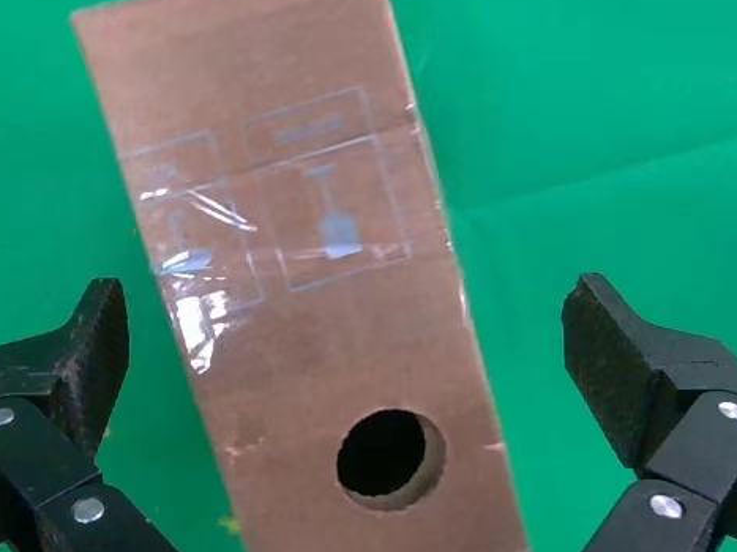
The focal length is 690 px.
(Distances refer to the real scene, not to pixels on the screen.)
The vector from the point at <674, 174> to the point at <19, 11> has a length of 35.2 cm.
From the lens, the point at <567, 167> is about 38.2 cm away.
In terms of distance to the camera, between the point at <556, 153> and the point at <19, 11> the larger belongs to the point at <556, 153>.
